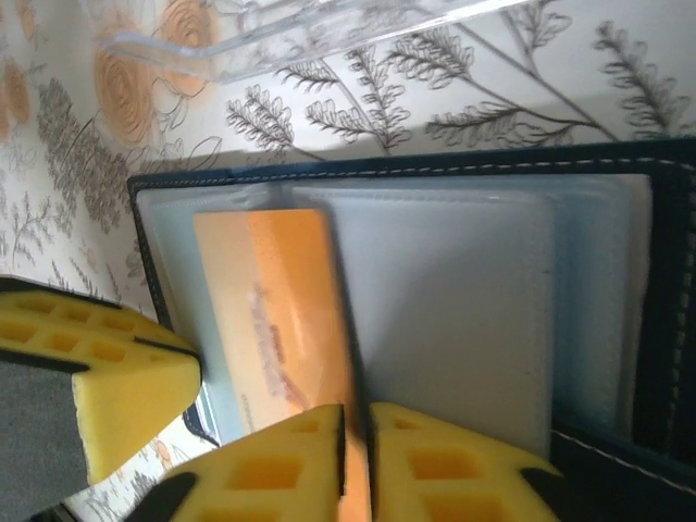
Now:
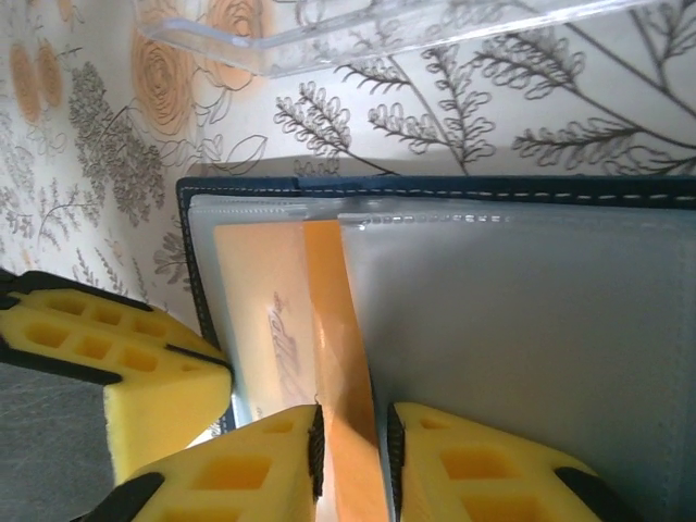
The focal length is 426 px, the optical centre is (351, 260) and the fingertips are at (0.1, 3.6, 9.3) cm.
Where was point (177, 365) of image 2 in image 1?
[145, 356]
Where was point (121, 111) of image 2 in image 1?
[87, 123]
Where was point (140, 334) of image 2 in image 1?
[108, 329]
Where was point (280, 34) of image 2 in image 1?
[221, 42]
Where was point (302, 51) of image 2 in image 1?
[248, 58]
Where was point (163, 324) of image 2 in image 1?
[131, 319]
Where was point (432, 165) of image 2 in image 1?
[360, 151]
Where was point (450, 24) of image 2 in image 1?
[367, 28]
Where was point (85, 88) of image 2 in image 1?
[52, 103]
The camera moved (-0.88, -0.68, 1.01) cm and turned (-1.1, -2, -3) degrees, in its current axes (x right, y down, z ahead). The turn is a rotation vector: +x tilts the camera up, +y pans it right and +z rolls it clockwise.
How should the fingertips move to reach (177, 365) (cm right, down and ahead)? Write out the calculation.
Match in image 1: (145, 356)
Lens distortion: small
Without the rotation = (145, 356) rotated by (1.1, 2, 3) degrees = (159, 336)
Disparity in y = 336 - 365 = -29 px
Pixels from centre = 336 - 260 = 76 px
Depth = (focal length × move down - pixels from centre × move ahead) / disparity = (426 × (-0.68) - 76 × 1.01) / (-29) = (-289.68 - 76.76) / (-29) = -366.44 / (-29) = 12.6 cm
Right of the camera = (x - centre x) × depth / focal length = (177 - 351) × 12.6 / 426 = -5.1 cm
Down from the camera = (y - centre y) × depth / focal length = (365 - 260) × 12.6 / 426 = 3.1 cm
From the fingertips = (right, down, depth) - fingertips = (-5.1, 3.1, 12.6) - (0.1, 3.6, 9.3) = (-5.2, -0.5, 3.3) cm
Would closing now pinch that exact spot? no
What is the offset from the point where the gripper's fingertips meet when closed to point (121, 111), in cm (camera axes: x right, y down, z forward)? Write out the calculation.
Match in image 1: (87, 123)
Lens distortion: small
Without the rotation = (87, 123) rotated by (1.1, 2, 3) degrees = (113, 104)
Disparity in x = 113 - 121 = -8 px, too small to triangulate
Depth ≈ 16.2 cm
Right of the camera ≈ -8.9 cm
Down from the camera ≈ -5.7 cm
From the fingertips = (right, down, depth) - fingertips = (-8.9, -5.7, 16.2) - (0.1, 3.6, 9.3) = (-9.0, -9.3, 6.9) cm
Would closing now pinch that exact spot? no
